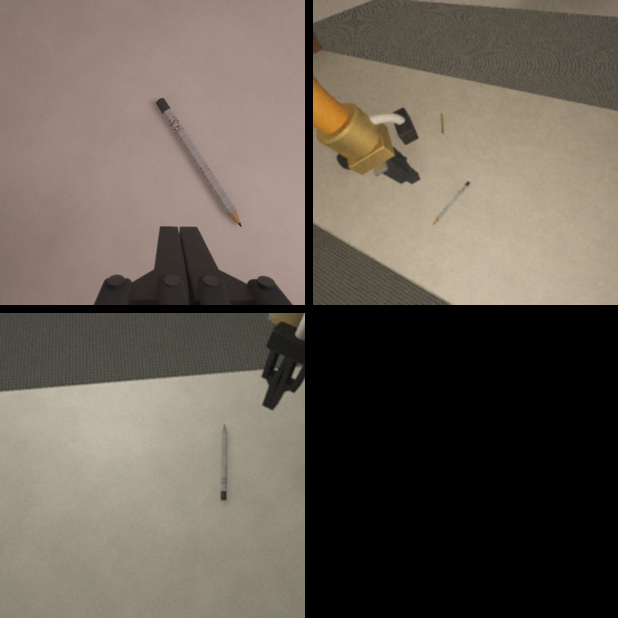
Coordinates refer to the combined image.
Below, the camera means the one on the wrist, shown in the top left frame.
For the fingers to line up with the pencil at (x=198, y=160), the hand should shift 3 cm right.
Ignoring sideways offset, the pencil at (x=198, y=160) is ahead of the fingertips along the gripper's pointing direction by 11 cm.
